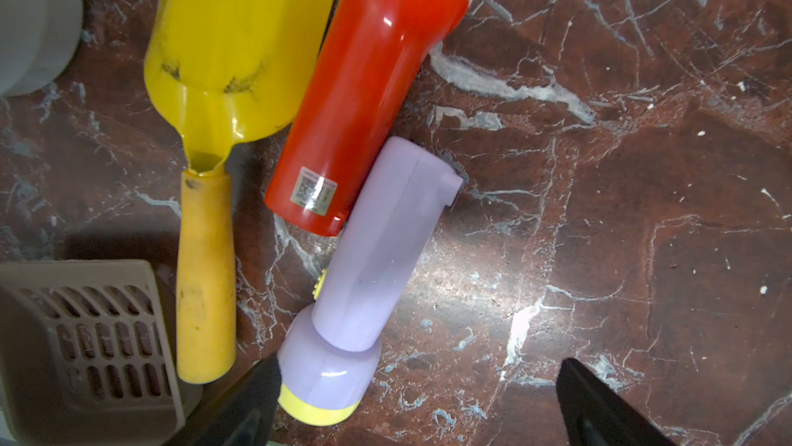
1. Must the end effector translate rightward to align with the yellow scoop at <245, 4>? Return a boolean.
False
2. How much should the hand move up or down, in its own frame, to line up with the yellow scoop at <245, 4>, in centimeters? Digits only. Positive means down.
-10.2
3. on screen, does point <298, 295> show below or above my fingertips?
Above
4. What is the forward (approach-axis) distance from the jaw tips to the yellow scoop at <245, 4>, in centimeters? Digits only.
7.3
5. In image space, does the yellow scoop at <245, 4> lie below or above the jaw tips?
Above
